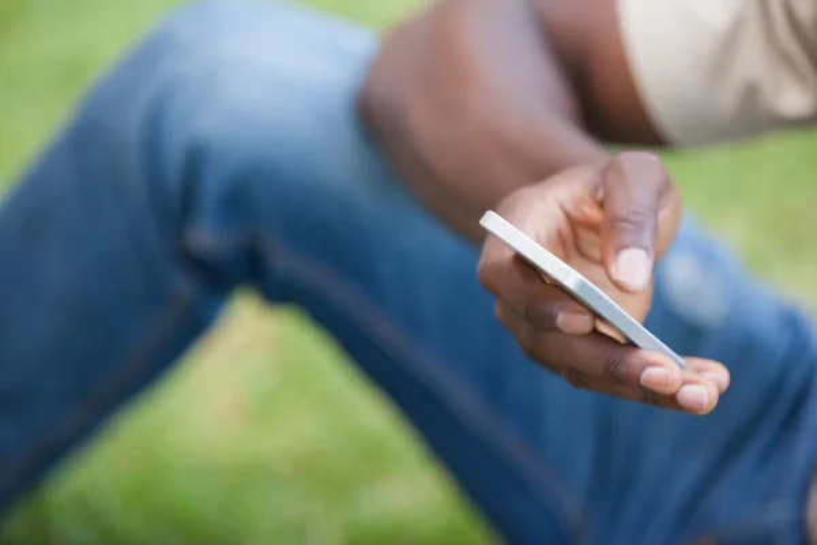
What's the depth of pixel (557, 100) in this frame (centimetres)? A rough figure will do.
101
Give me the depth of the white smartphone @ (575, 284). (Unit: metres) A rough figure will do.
0.72
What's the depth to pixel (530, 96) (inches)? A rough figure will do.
39
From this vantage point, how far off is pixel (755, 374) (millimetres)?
1079
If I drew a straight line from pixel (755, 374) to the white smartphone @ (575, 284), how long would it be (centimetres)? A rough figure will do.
40
